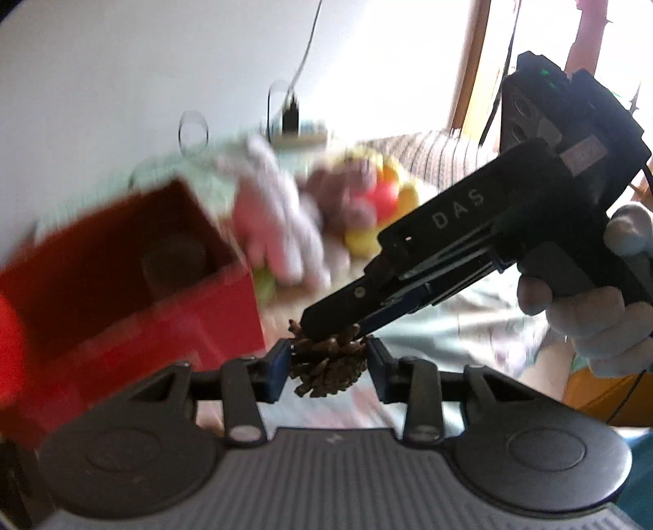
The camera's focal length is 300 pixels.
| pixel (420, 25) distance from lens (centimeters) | 81.2 |
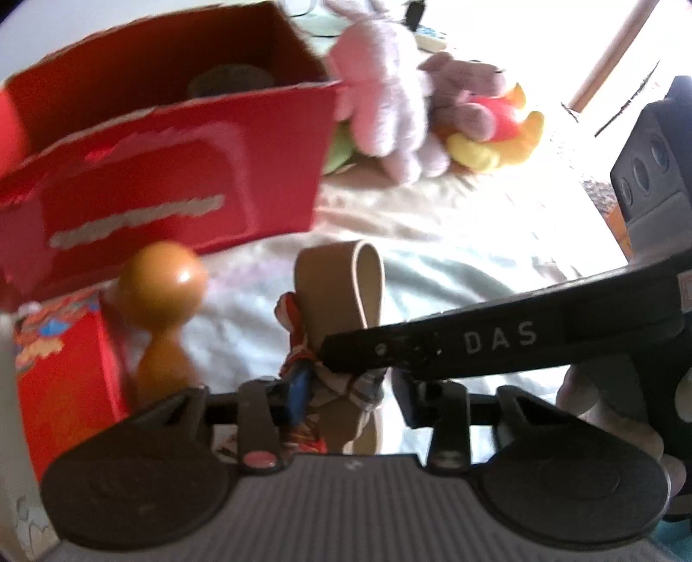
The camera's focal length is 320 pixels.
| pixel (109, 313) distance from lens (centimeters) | 17.9 |
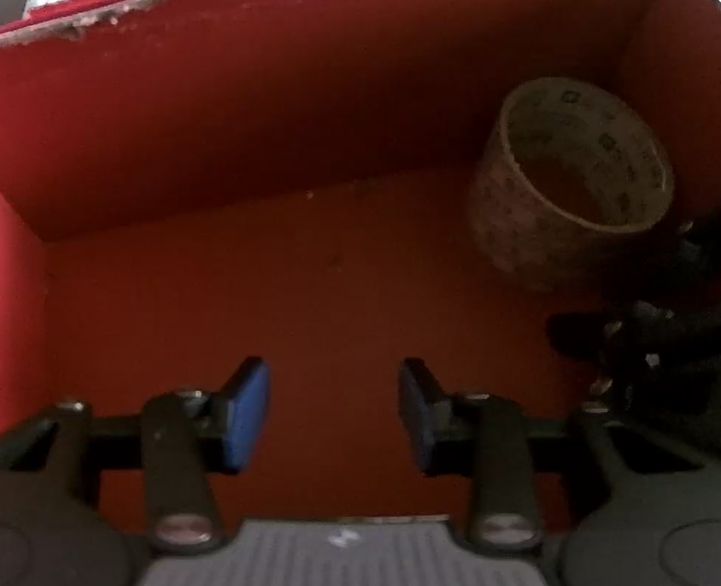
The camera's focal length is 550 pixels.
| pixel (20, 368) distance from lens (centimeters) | 18.9 |
